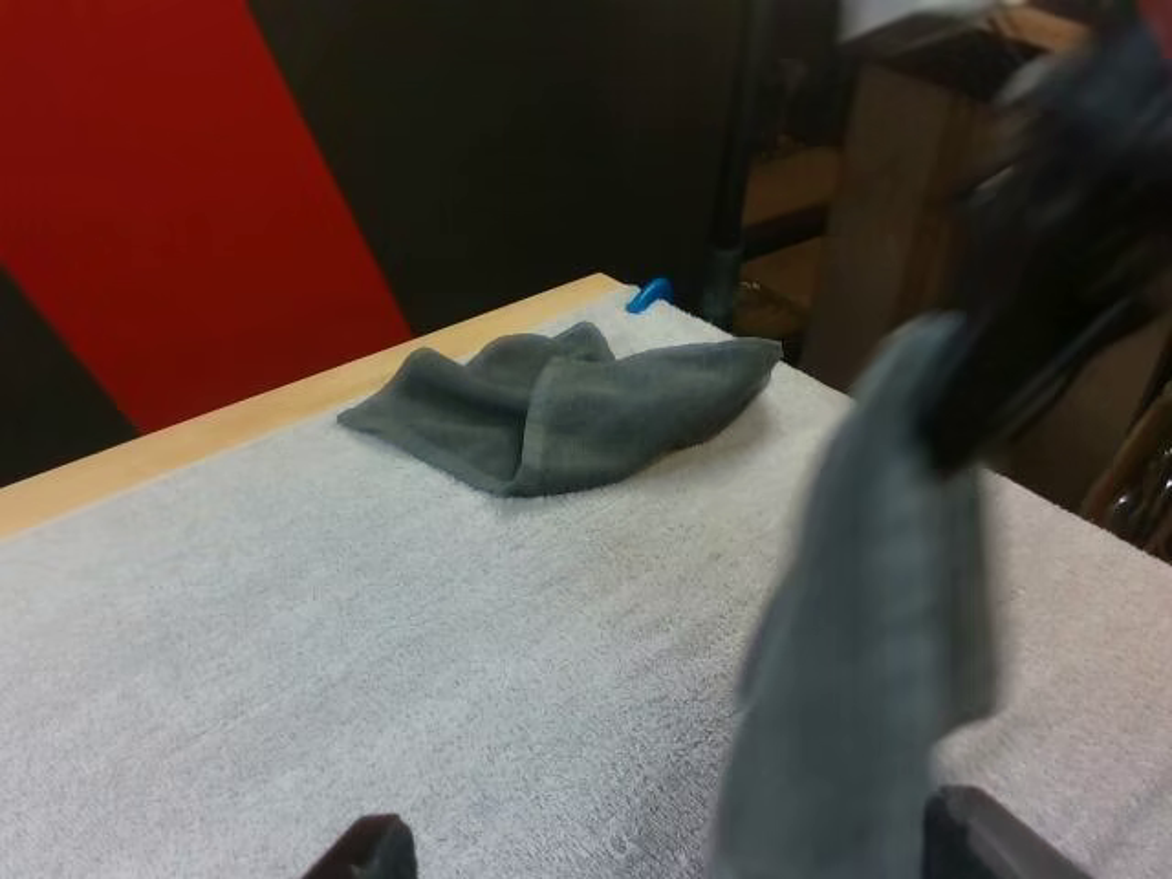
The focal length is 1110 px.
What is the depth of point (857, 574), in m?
0.302
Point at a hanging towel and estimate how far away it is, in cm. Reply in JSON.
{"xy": [870, 623], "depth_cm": 29.9}
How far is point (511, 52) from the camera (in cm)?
121.1
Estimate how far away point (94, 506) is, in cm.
62.6
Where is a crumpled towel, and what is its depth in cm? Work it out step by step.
Location: (552, 405)
Edges: (375, 441), (769, 377)
Size in pixels = sqrt((769 - 375)^2 + (441 - 377)^2) = 399 px
Actual size: about 25.5 cm
Distance = focal length * actual size / size in pixels = 1110 * 25.5 / 399 = 70.9 cm
